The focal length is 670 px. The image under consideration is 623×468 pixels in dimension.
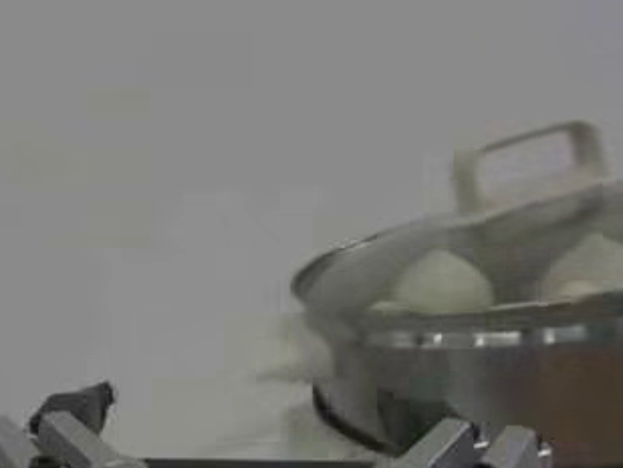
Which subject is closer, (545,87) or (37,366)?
(37,366)

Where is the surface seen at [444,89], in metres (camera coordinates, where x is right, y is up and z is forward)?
(0.134, 0.149, 0.712)

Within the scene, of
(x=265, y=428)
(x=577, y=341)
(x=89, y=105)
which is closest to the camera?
(x=577, y=341)

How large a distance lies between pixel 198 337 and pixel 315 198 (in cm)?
18.8

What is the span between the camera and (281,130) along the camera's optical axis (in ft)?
2.230

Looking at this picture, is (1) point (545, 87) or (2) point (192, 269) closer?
(2) point (192, 269)

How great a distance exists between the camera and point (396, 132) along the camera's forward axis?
2.312ft

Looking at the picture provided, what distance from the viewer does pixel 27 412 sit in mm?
646

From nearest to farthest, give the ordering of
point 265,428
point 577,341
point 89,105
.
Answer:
1. point 577,341
2. point 89,105
3. point 265,428

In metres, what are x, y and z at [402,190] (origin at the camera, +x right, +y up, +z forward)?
(0.091, 0.045, 0.711)

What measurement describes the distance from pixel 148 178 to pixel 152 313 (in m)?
0.138

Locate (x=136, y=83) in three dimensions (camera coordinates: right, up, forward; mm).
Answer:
(-176, 150, 645)

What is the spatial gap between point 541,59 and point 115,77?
1.448ft

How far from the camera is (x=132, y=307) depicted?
0.661m

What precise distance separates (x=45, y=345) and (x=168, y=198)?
0.196 m

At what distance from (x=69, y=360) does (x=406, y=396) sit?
0.455 meters

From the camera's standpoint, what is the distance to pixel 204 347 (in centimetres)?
68.0

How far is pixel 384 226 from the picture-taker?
27.95 inches

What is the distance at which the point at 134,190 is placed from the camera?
652 millimetres

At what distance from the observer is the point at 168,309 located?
26.34 inches

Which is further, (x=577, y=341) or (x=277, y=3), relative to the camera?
(x=277, y=3)

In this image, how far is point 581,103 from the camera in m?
0.743

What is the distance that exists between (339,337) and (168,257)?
1.226ft
